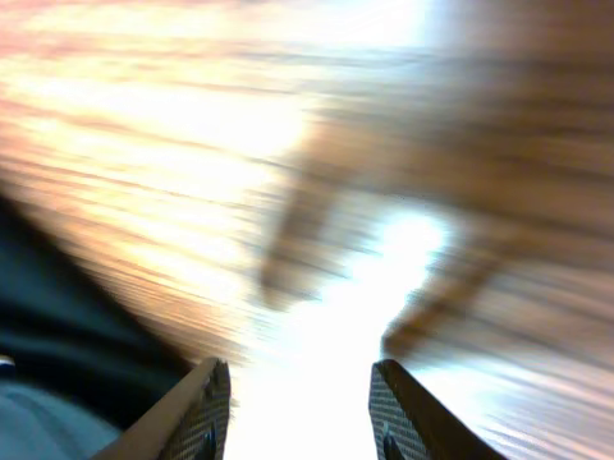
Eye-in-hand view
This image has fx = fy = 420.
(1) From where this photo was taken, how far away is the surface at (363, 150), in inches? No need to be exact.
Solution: Roughly 3 inches.
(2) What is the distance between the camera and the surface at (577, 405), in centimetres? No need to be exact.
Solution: I'd say 9 centimetres.
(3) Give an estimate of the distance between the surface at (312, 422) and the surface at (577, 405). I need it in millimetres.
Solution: Somewhere around 71 millimetres.
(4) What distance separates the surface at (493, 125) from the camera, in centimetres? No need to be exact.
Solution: Around 6 centimetres.
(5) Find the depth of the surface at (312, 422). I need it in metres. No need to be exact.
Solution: About 0.13 metres from the camera.
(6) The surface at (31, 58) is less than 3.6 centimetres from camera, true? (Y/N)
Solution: N
